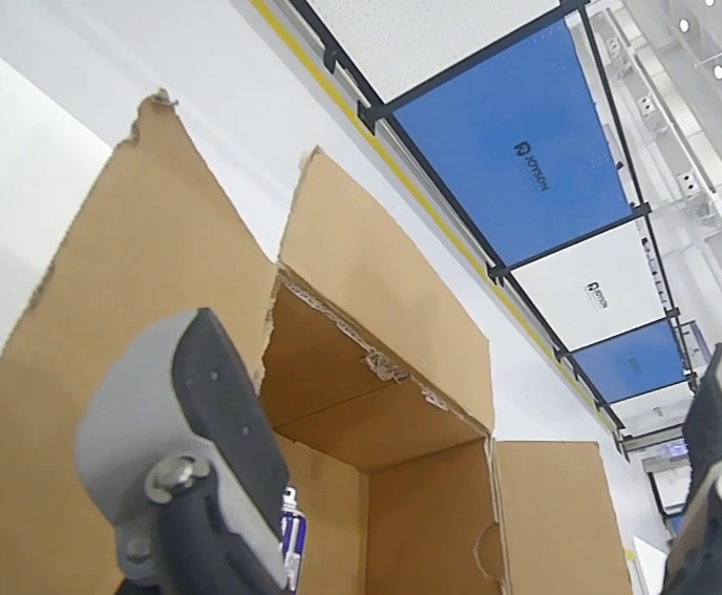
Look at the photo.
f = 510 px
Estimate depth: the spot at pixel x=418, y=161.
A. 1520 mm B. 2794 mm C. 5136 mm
B. 2794 mm
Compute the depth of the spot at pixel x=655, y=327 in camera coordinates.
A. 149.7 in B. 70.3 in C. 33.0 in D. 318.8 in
A. 149.7 in
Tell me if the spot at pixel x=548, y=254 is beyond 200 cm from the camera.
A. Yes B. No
A. Yes
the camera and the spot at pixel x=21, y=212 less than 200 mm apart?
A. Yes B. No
B. No
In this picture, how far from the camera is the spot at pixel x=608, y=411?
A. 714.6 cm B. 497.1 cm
B. 497.1 cm
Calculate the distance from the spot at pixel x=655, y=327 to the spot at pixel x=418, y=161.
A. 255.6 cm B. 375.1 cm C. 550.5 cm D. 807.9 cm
A. 255.6 cm
